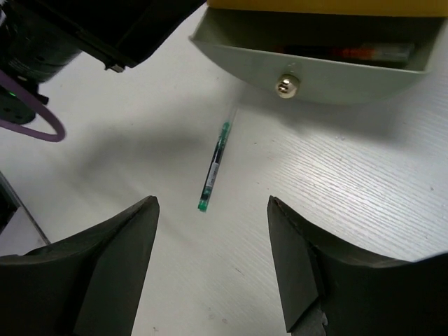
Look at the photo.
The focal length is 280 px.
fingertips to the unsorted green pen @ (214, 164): 18.7 cm
